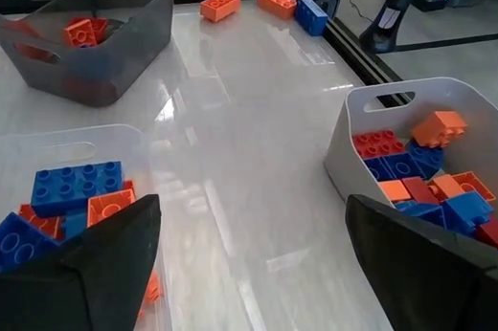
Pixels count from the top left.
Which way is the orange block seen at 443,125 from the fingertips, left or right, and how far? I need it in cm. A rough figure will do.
right by 20
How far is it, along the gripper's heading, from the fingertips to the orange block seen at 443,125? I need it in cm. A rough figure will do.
19
